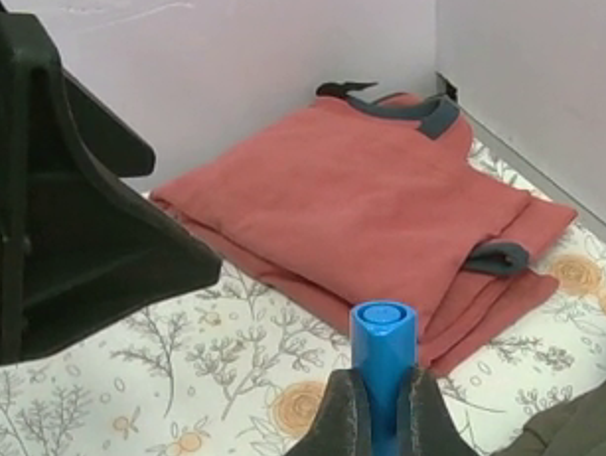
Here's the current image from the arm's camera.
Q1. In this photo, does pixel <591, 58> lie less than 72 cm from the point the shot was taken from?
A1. yes

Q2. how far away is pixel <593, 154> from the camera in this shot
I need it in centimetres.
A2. 56

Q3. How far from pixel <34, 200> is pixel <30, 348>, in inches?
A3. 2

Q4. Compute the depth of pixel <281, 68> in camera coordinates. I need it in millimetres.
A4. 653

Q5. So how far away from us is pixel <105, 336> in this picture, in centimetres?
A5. 49

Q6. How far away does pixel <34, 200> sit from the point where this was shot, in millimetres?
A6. 218

